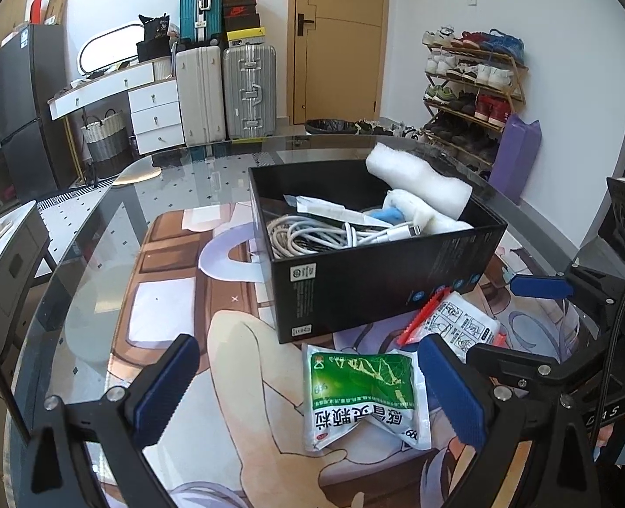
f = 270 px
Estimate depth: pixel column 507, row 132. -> About 1.015 metres.
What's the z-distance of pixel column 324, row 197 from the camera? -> About 0.244 metres.
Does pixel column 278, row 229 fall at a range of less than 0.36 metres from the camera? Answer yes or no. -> Yes.
